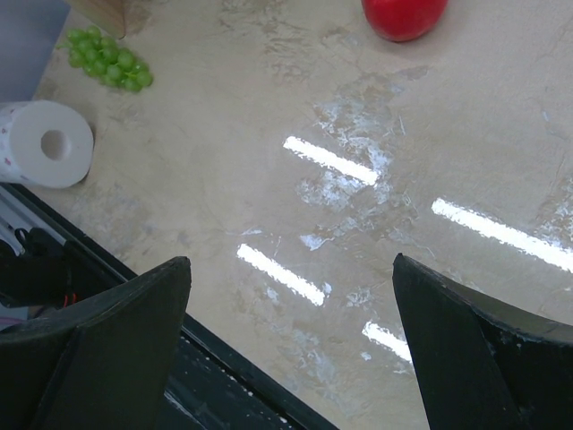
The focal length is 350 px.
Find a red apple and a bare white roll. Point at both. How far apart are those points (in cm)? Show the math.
Red apple: pixel (398, 20), depth ≈ 30.0 cm
Bare white roll: pixel (47, 139), depth ≈ 44.5 cm
Gap across the image ≈ 41.2 cm
Depth gap = 44.5 - 30.0 = 14.5 cm
Straight-line distance = √(gap across the image² + depth gap²) = √(41.2² + 14.5²) = 43.7 cm
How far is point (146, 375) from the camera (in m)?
0.104
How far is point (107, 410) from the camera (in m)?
0.083
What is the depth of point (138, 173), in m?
0.457
